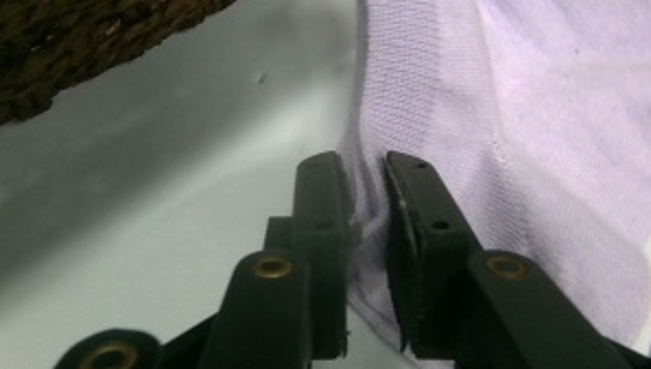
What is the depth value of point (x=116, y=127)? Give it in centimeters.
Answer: 10.8 centimeters.
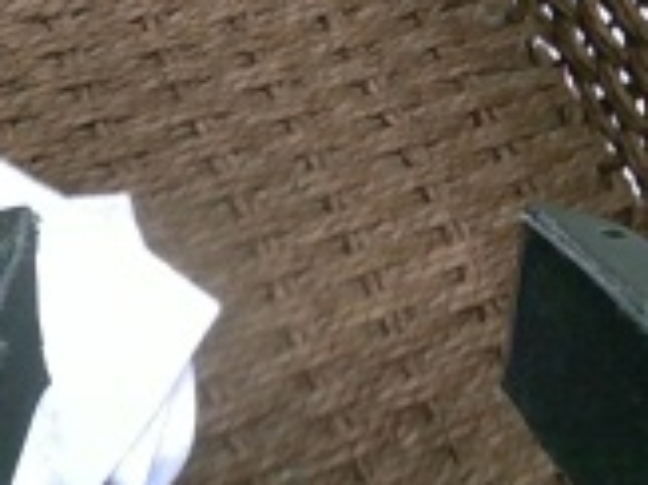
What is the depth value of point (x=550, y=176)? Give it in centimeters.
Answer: 26.7 centimeters.
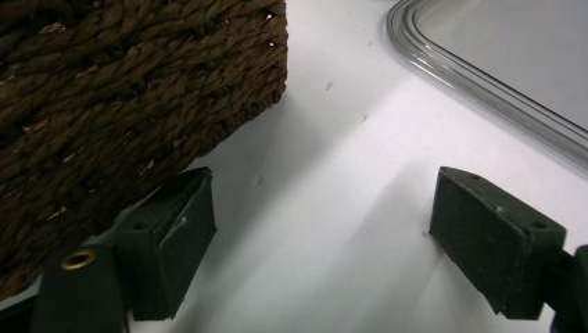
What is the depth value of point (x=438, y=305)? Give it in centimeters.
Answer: 9.0 centimeters.
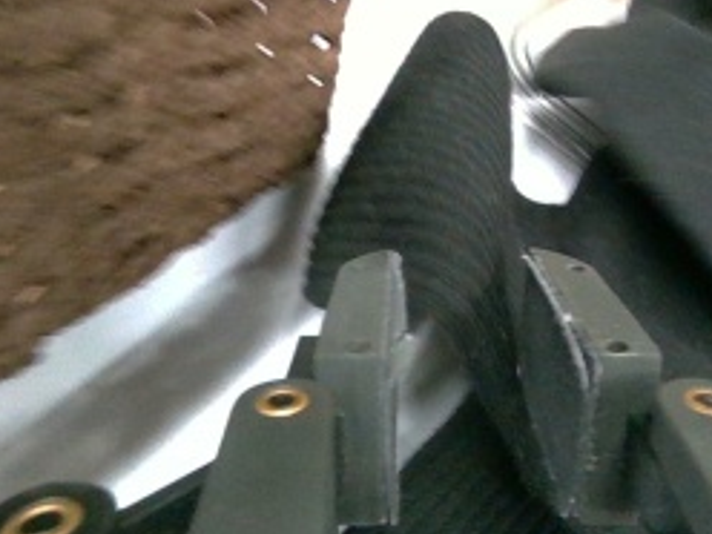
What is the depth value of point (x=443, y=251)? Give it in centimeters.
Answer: 10.0 centimeters.
